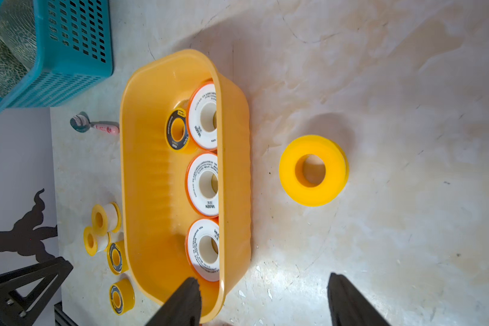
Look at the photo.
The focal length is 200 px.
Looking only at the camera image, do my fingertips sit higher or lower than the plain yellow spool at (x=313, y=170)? lower
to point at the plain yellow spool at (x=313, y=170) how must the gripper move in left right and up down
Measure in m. 0.046 right; 0.002 up
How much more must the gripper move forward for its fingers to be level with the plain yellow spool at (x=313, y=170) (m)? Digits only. 0.117
